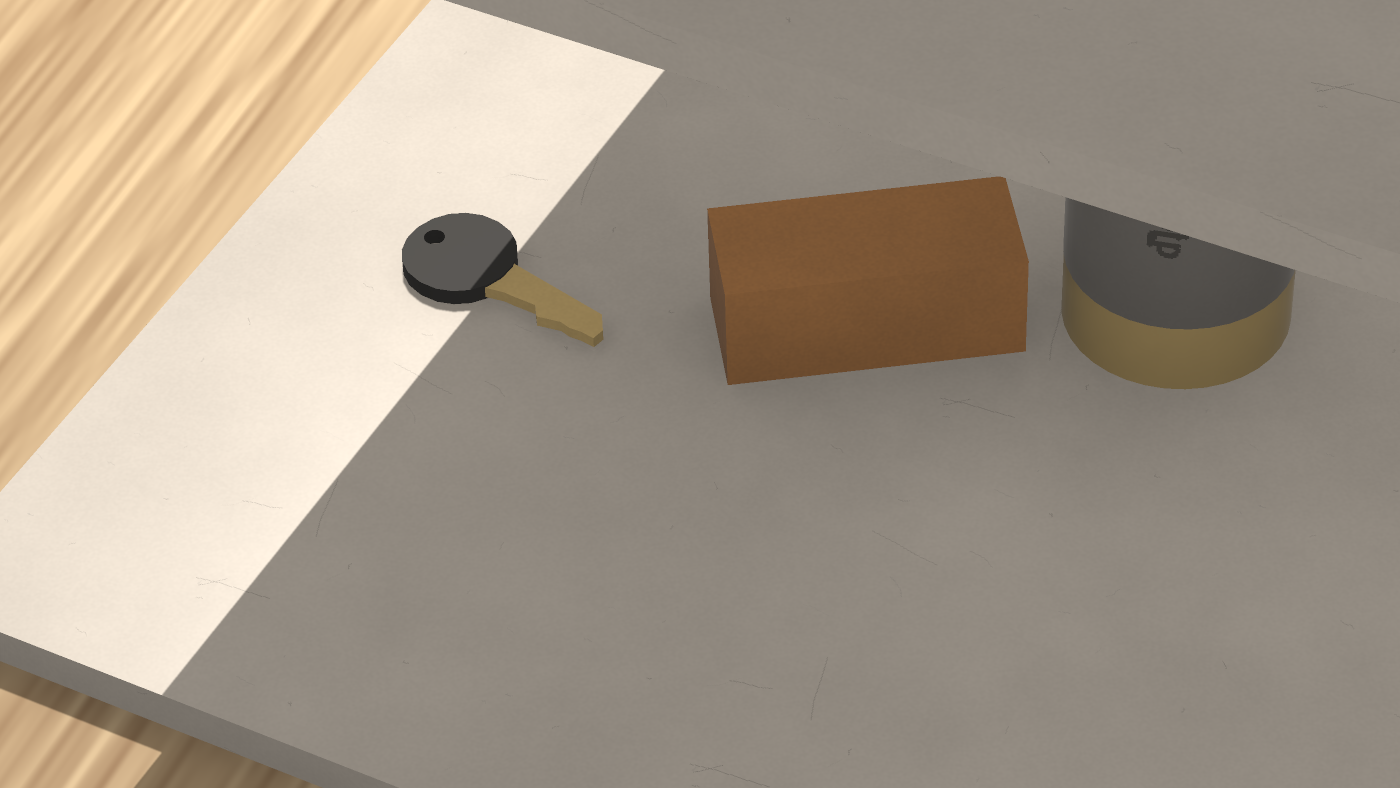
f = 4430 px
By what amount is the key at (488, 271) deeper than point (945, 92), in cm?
Looks like 25 centimetres.
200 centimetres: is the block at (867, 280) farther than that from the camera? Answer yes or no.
No
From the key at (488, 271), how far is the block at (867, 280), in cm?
That's roughly 8 centimetres.
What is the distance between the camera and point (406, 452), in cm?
Roughly 80 centimetres.
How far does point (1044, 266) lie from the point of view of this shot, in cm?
Looks like 83 centimetres.
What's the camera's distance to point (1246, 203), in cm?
About 56 centimetres from the camera.
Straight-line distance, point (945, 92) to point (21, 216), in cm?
~32 centimetres
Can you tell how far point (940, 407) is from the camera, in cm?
It's roughly 80 centimetres from the lens.
